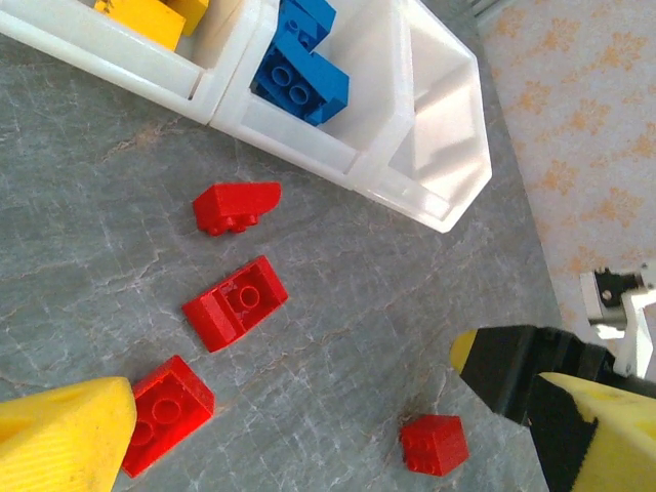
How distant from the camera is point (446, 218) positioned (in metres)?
0.370

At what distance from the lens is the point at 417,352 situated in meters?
0.355

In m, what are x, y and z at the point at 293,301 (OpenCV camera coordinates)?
(-0.021, 0.038, 0.283)

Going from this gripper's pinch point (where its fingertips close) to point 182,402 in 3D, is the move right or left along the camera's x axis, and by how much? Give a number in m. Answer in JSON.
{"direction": "left", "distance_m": 0.068}

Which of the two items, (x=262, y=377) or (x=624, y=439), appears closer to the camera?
(x=624, y=439)

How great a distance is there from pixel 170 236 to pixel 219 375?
0.087 meters

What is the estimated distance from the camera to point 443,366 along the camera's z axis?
0.372m

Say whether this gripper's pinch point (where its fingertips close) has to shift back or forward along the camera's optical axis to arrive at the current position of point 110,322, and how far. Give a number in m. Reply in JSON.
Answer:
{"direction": "forward", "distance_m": 0.112}

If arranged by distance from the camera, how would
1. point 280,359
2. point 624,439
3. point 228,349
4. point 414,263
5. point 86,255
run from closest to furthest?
point 624,439
point 86,255
point 228,349
point 280,359
point 414,263

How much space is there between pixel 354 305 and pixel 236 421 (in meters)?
0.126

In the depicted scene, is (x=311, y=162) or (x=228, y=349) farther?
(x=311, y=162)

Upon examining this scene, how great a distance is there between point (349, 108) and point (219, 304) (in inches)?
7.75

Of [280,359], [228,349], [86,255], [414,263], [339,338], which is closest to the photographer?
[86,255]

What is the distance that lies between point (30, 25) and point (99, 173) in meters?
0.073

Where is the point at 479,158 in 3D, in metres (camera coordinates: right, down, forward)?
(0.141, -0.080, 0.364)

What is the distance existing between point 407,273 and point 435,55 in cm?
21.7

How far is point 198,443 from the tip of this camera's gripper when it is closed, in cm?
16.0

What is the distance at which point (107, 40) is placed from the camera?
202 mm

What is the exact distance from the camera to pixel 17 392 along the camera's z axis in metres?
0.176

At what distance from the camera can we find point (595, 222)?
586mm

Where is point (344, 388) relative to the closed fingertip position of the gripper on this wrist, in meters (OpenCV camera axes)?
(0.015, 0.068, 0.199)

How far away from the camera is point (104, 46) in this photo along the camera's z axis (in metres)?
0.202

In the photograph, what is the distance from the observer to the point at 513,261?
52.3cm

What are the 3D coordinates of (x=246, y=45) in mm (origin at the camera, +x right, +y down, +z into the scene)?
(-43, -112, 224)

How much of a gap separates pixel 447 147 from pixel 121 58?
295 mm

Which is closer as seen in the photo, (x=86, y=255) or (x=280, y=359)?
(x=86, y=255)

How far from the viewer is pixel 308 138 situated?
0.274 m
